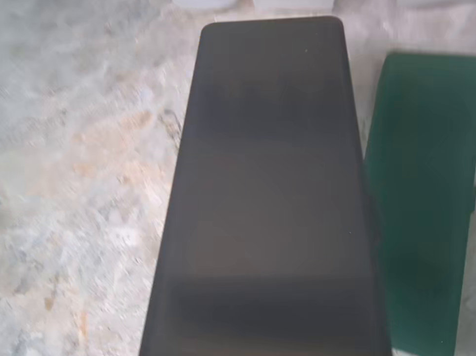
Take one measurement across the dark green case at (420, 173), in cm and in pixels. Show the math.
True size ≈ 20.0 cm
Edge pixels: (406, 350), (430, 54)
Size in the image = √((430 - 406)² + (350 - 54)²) = 297 px
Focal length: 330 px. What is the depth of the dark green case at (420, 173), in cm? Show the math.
Depth = focal length × true size / size in the image = 330 × 20.0 / 297 = 22.2 cm
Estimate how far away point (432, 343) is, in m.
0.201
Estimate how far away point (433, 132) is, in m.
0.237
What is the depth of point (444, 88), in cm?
24.3
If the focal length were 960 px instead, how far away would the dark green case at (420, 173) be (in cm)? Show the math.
Depth = focal length × true size / size in the image = 960 × 20.0 / 297 = 64.6 cm
